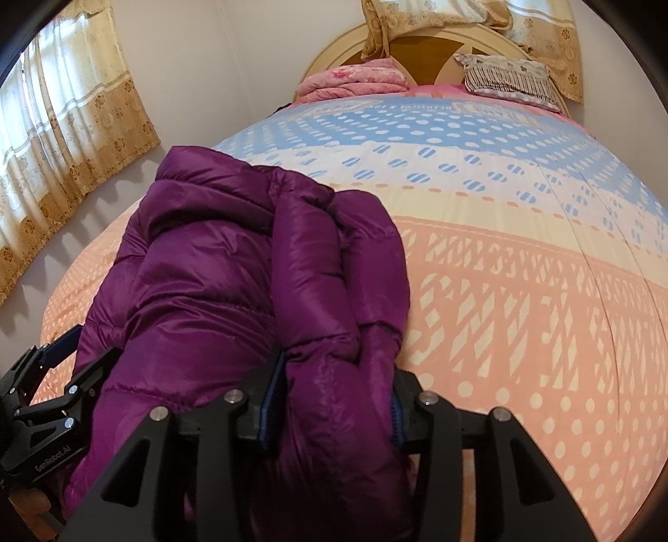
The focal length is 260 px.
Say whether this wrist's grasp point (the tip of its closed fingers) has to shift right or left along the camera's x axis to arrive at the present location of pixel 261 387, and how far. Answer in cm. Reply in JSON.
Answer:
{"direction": "left", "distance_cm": 2.3}

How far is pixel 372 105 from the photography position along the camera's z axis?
0.719 meters

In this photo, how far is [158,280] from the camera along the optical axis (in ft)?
0.388

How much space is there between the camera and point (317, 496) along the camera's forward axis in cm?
6.3

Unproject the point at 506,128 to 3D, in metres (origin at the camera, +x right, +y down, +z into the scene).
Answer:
(0.444, -0.385, 0.425)

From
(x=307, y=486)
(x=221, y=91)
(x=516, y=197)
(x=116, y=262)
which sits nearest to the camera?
(x=307, y=486)

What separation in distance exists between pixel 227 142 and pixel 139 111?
97.0 centimetres

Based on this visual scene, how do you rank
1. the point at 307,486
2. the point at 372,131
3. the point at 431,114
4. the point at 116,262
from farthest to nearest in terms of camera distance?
the point at 431,114
the point at 372,131
the point at 116,262
the point at 307,486

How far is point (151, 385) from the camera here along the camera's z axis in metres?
0.083

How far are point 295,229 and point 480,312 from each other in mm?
133

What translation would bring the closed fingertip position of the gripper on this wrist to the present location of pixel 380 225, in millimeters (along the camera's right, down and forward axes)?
(27, -67, 0)

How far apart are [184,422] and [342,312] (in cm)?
6.8

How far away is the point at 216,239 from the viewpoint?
0.124 metres

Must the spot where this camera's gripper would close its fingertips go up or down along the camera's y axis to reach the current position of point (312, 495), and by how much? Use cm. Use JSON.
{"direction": "down", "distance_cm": 3.4}

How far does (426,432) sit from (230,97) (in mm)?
2377

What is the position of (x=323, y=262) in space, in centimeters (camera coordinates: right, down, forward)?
(-0.1, -0.9, 10.5)

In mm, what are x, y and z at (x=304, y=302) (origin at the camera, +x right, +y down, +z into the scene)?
(-8, 7, 94)

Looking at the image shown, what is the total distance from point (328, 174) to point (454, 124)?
373mm

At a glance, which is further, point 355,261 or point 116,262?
point 116,262

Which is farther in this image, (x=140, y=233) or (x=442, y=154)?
(x=442, y=154)

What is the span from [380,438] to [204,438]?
0.051 metres

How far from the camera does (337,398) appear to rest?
0.243 ft

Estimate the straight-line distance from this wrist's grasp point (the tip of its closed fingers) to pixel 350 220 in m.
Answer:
0.071

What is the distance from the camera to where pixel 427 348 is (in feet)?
0.479

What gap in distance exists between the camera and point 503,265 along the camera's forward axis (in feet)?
0.571

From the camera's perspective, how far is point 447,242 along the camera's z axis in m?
0.208
